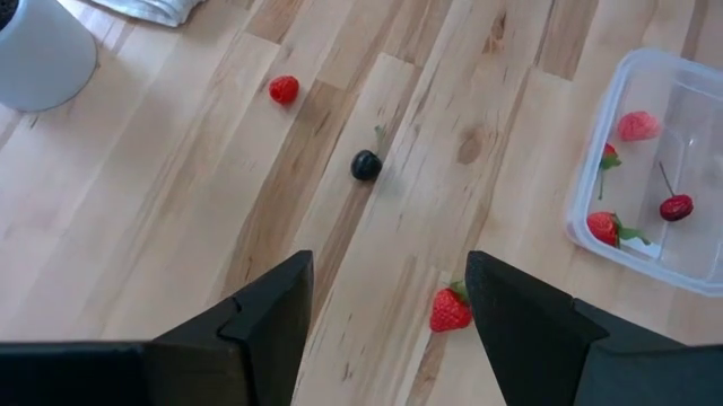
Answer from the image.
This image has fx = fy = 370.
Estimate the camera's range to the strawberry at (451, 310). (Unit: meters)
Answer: about 0.269 meters
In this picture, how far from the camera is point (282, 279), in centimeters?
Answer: about 8.3 centimeters
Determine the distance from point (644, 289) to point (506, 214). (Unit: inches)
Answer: about 5.1 inches
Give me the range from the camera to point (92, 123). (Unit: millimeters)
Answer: about 322 millimeters
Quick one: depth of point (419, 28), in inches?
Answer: about 13.7 inches
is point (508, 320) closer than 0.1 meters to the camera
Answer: yes
